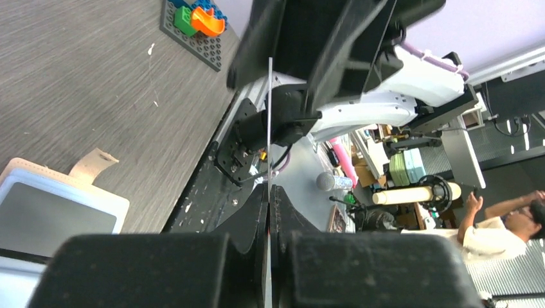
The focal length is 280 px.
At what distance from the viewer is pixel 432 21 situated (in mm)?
581

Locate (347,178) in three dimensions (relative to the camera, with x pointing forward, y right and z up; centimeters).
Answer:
(87.1, 23.6, -7.3)

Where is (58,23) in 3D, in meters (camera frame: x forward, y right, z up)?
(0.293, -0.228, 0.141)

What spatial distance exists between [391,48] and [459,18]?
0.40 meters

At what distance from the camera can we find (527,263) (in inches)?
112.40

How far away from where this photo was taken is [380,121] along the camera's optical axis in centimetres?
47.7

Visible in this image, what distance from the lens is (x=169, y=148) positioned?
366 mm

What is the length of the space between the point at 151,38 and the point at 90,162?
231mm

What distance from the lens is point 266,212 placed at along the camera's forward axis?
0.10 metres

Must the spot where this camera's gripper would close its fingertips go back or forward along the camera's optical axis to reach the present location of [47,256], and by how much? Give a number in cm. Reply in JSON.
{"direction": "forward", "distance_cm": 6.7}

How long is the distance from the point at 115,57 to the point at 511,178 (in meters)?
4.18

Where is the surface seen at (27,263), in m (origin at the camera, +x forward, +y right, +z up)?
(0.206, -0.183, -0.081)

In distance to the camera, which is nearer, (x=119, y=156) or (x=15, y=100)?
(x=15, y=100)

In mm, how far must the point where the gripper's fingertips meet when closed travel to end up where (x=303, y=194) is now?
520

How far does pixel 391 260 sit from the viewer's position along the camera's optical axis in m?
0.03

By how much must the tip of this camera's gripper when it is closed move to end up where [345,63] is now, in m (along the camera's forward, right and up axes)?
(0.022, 0.048, 0.075)

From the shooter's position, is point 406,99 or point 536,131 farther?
point 536,131

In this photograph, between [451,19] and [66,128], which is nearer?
[66,128]

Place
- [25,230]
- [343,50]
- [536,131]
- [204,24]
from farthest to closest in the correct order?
[536,131] > [204,24] > [25,230] > [343,50]

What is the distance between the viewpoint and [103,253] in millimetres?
32

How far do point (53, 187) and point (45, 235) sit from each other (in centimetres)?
4.0

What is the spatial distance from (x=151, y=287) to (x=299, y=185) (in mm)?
634

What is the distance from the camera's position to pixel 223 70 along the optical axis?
54.3 centimetres

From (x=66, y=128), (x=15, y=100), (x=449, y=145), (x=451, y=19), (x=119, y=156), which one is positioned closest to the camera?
(x=15, y=100)

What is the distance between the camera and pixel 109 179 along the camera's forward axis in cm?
28.5

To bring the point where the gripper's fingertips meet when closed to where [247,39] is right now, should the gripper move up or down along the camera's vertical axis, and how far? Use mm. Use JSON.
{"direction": "up", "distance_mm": 79}

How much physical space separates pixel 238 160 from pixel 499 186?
3.86 m
